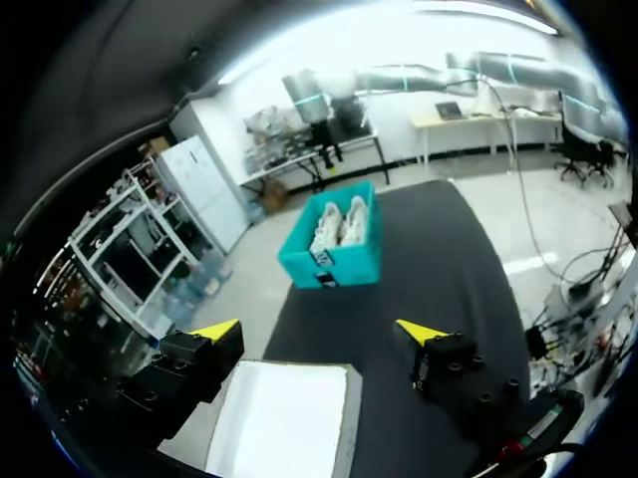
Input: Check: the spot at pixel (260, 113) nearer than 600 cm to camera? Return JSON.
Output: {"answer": true}
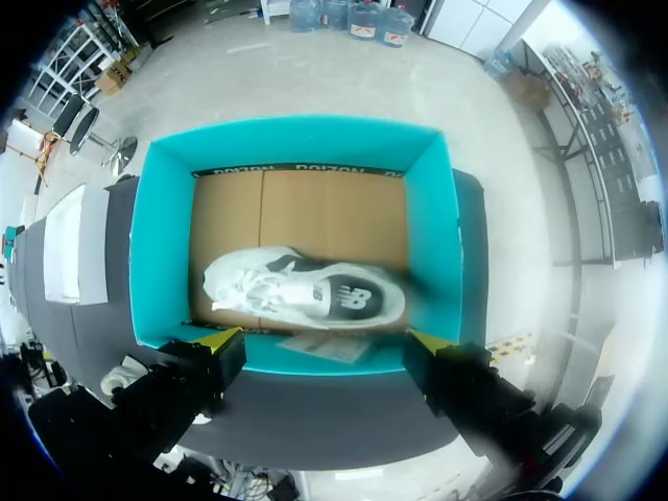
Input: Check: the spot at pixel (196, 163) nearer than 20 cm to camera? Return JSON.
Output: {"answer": false}
